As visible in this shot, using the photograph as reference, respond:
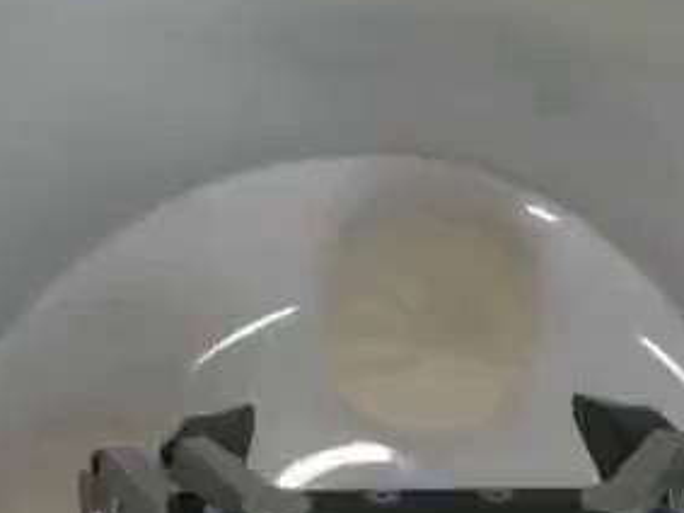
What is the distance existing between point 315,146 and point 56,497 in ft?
0.499

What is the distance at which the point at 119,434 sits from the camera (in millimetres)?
276

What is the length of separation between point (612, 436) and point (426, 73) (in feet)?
0.603

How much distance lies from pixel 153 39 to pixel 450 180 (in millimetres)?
122

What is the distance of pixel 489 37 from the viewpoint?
317mm

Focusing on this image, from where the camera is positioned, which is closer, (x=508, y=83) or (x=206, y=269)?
(x=206, y=269)

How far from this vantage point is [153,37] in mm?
293

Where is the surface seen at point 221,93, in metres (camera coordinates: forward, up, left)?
(0.297, 0.061, 0.045)

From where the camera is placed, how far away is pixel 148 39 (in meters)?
0.293

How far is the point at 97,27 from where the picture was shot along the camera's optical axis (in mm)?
290

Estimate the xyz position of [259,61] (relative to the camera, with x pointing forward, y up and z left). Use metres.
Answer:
(0.300, 0.074, 0.031)

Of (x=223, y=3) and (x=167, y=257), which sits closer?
(x=167, y=257)

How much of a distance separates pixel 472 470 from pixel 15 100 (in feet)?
0.707

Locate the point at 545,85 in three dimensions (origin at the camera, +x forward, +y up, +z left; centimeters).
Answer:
(32.0, 7.0, -8.4)

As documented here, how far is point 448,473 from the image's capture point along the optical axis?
300 mm

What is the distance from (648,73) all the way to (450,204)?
0.385ft

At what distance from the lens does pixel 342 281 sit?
288mm

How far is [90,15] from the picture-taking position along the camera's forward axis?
0.950ft

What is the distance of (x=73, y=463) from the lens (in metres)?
0.271

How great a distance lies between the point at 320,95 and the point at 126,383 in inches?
4.99

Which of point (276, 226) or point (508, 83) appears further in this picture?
point (508, 83)
